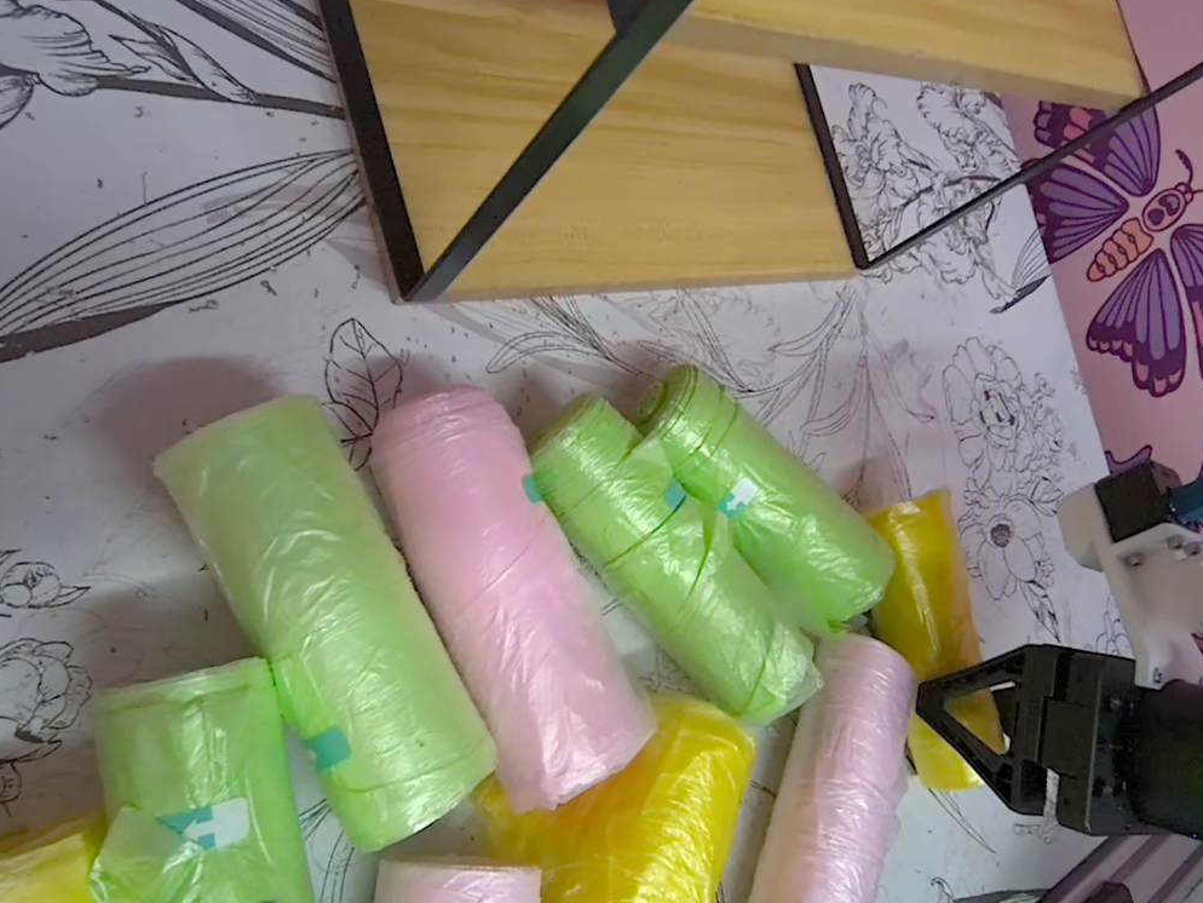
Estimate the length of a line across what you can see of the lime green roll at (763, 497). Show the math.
Real size ≈ 13.7 cm
Edges: (658, 384), (867, 609)
Apparent size = √((867 − 658)² + (609 − 384)²) = 307 px
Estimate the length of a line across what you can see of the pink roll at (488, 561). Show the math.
Real size ≈ 13.6 cm
Edges: (413, 402), (594, 784)
Apparent size = √((594 − 413)² + (784 − 402)²) = 423 px
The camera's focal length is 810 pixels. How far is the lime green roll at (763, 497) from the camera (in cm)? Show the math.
Distance from the camera = focal length × real size ÷ apparent size = 810 × 13.7 ÷ 307 = 36.1 cm
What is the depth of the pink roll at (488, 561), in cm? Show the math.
Distance from the camera = focal length × real size ÷ apparent size = 810 × 13.6 ÷ 423 = 26.0 cm
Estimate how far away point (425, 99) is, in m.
0.34
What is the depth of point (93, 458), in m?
0.25
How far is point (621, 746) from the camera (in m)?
0.29
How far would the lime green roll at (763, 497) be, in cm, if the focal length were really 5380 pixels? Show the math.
Distance from the camera = focal length × real size ÷ apparent size = 5380 × 13.7 ÷ 307 = 240.1 cm
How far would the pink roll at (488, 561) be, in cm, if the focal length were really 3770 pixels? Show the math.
Distance from the camera = focal length × real size ÷ apparent size = 3770 × 13.6 ÷ 423 = 121.2 cm
